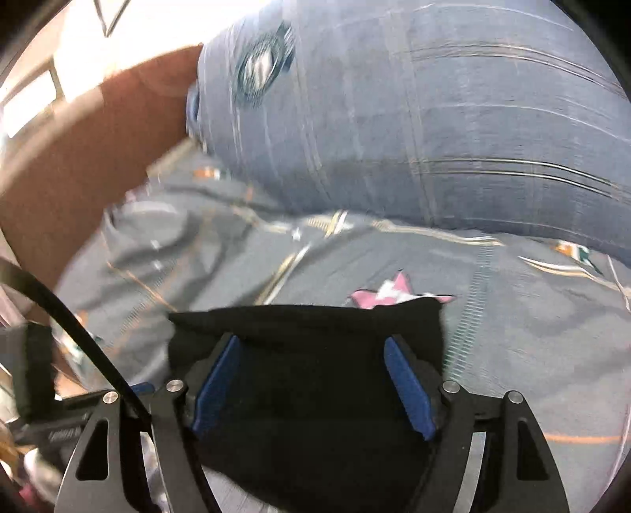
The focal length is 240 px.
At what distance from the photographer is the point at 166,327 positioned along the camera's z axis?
30.9cm

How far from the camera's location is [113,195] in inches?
16.35

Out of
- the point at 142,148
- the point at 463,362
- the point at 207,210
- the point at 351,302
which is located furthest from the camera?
the point at 142,148

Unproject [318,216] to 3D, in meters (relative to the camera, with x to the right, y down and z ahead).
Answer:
(0.012, -0.087, 0.372)

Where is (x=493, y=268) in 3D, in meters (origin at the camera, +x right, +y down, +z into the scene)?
(0.191, -0.004, 0.205)

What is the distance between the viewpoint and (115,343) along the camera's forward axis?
10.04 inches

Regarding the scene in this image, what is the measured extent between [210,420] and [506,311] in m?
0.227

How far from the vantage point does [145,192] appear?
0.407m

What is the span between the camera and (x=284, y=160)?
37.3cm

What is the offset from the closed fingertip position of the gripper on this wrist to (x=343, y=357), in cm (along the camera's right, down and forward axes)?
(2.0, 2.0, 2.6)

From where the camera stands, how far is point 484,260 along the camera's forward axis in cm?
21.8

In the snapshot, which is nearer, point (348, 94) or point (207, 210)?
point (348, 94)

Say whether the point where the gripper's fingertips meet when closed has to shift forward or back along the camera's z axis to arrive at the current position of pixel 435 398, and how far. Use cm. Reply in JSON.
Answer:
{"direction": "back", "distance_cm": 6.4}

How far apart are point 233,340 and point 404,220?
11.79 inches

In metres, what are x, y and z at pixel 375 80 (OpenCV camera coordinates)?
(0.083, -0.249, 0.235)

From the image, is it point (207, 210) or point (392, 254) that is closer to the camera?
point (392, 254)

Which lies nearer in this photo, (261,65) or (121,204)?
(261,65)

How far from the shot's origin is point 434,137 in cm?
23.8

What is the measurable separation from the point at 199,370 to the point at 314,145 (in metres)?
0.342

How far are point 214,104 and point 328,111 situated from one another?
273mm

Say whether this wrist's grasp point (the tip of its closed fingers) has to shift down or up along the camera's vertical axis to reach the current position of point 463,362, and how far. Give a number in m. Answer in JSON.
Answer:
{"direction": "down", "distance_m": 0.031}

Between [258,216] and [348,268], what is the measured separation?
8.48 inches

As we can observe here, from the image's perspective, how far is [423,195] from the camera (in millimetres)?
291

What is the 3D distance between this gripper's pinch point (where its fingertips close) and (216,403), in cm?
6.5

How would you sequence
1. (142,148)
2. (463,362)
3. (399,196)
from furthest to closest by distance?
(142,148), (399,196), (463,362)

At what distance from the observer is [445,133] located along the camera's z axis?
0.743ft

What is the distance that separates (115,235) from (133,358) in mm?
212
